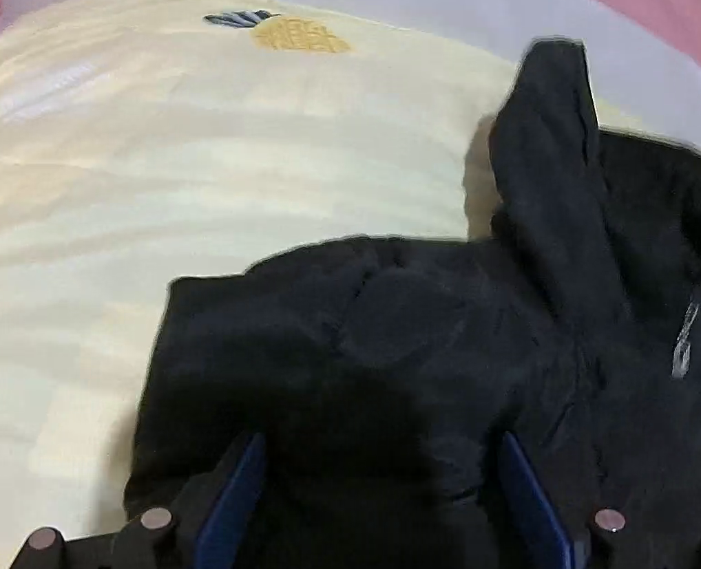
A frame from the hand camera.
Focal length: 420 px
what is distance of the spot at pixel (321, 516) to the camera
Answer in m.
0.101 m.
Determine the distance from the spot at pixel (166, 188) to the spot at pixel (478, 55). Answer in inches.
19.9 in.
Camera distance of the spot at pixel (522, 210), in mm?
232 mm.
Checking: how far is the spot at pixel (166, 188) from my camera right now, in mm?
240 mm.
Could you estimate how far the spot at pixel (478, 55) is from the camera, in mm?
541 mm.
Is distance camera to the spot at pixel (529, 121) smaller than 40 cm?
Yes.
